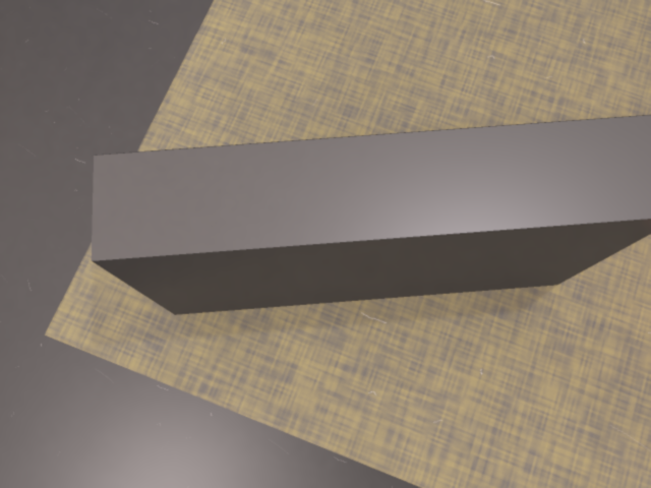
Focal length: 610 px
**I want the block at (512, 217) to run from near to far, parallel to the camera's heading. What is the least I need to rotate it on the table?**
85°

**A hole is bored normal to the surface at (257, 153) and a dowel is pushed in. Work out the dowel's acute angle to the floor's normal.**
0°

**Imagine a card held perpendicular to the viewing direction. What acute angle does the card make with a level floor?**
15°

